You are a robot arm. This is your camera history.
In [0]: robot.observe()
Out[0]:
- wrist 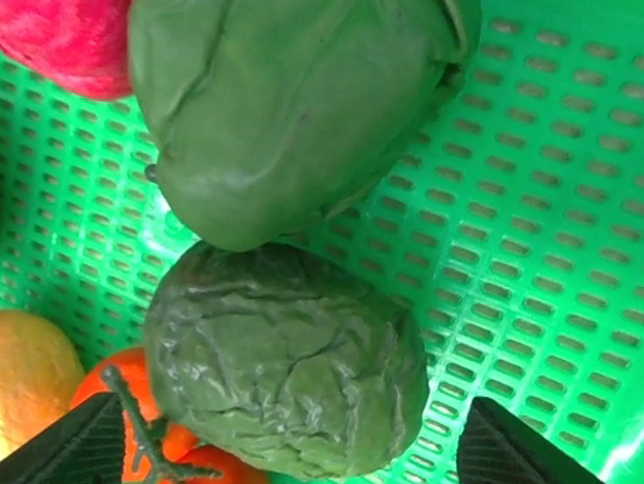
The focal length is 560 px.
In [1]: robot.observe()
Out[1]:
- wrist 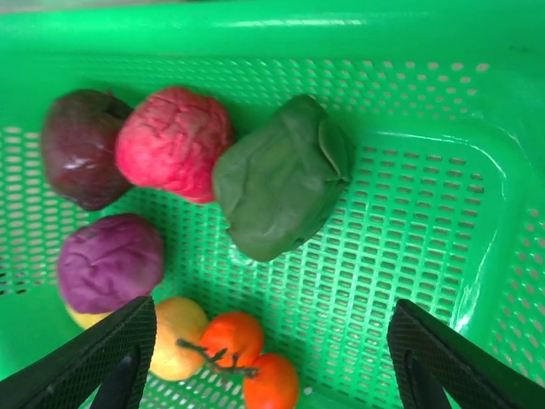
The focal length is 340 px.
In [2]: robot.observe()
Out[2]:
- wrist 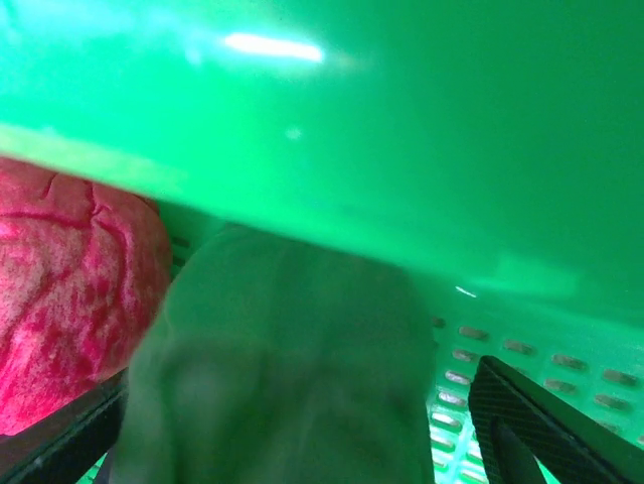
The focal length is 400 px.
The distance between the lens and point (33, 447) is 5.9 cm.
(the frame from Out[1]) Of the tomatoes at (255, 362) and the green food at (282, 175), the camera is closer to the green food.
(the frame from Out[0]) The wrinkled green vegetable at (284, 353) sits 12.3 cm from the camera.
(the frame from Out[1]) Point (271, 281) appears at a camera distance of 24.2 cm.
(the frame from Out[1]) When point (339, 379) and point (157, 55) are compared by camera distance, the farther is point (339, 379).
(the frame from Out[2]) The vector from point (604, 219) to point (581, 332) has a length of 2.9 cm.
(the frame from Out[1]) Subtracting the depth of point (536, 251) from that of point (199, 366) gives 9.7 cm.
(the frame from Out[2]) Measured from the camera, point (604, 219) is 9.7 cm away.
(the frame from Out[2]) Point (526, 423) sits 7.1 cm from the camera.
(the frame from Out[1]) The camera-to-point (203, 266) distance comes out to 26.6 cm.
